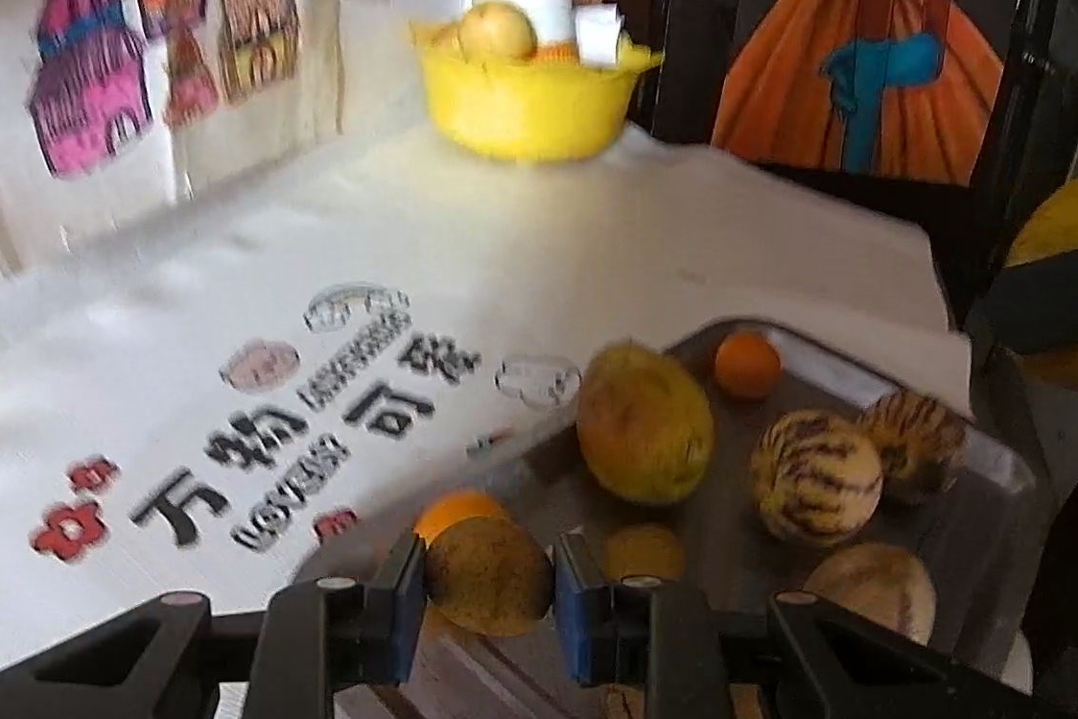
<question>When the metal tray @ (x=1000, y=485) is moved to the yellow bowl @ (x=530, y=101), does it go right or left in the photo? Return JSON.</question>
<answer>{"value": "left"}</answer>
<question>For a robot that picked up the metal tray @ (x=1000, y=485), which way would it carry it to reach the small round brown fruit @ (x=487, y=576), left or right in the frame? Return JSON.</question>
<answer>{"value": "left"}</answer>
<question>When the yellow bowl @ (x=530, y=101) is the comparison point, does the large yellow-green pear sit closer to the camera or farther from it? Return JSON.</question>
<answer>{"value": "closer"}</answer>
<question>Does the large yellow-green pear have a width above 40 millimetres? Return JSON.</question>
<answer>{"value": true}</answer>
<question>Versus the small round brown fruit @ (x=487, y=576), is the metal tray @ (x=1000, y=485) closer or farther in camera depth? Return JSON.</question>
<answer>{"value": "farther"}</answer>
